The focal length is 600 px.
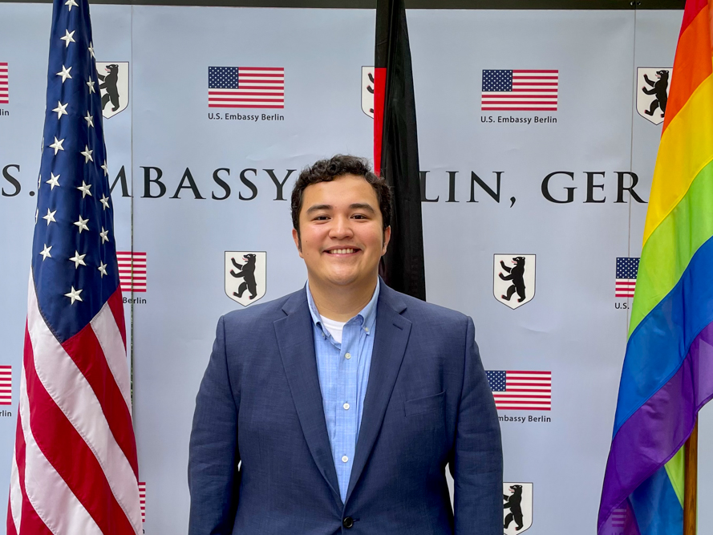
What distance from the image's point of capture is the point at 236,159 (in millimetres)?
2438

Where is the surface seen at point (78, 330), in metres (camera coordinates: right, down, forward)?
(-0.88, 0.20, 1.87)

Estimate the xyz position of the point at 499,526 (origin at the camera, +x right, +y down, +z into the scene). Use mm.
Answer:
(342, 622, 1445)

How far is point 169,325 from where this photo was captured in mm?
2449

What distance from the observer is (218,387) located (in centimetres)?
142

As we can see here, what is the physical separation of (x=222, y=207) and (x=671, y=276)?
1.65 meters

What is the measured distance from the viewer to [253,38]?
7.97 feet

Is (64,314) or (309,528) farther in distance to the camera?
(64,314)

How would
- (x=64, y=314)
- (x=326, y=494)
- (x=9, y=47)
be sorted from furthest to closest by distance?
(x=9, y=47)
(x=64, y=314)
(x=326, y=494)

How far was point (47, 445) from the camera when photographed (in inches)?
72.1

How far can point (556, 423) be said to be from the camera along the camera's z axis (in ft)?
8.27

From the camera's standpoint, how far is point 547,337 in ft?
8.20

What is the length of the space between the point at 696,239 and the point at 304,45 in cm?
160

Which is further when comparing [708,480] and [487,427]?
[708,480]

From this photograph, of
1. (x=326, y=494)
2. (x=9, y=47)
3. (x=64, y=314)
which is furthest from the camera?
(x=9, y=47)

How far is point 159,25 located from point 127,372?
1.39 metres

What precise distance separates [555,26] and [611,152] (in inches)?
22.0

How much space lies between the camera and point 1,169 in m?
2.40

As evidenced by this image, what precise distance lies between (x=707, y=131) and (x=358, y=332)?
125 cm

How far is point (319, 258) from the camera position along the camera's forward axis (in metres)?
1.41

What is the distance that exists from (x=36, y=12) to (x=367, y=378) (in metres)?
2.09

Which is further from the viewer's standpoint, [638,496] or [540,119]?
[540,119]

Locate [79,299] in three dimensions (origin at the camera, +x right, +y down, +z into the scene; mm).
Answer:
(-877, 102, 1871)
